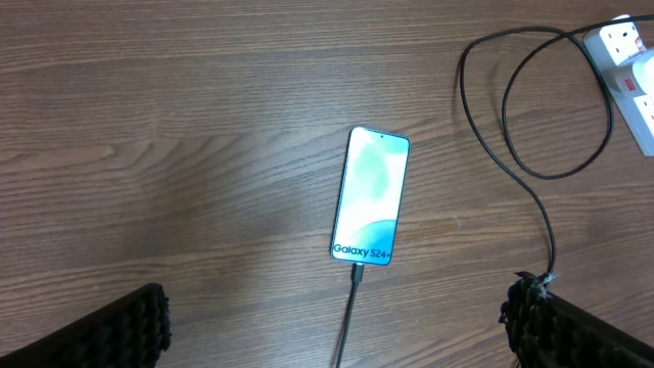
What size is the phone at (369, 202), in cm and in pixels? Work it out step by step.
True size ≈ 15.7 cm
Opposite edges: (359, 262), (381, 132)
Apparent size = √((381 - 359)² + (262 - 132)²) = 132 px
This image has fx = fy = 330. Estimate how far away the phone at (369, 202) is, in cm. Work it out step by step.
Distance = focal length × true size / apparent size = 330 × 15.7 / 132 = 39.2 cm
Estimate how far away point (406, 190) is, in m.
0.414
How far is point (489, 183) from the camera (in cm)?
43.8
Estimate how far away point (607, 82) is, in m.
0.465
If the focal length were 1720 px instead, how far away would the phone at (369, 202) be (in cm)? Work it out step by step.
Distance = focal length × true size / apparent size = 1720 × 15.7 / 132 = 204.6 cm
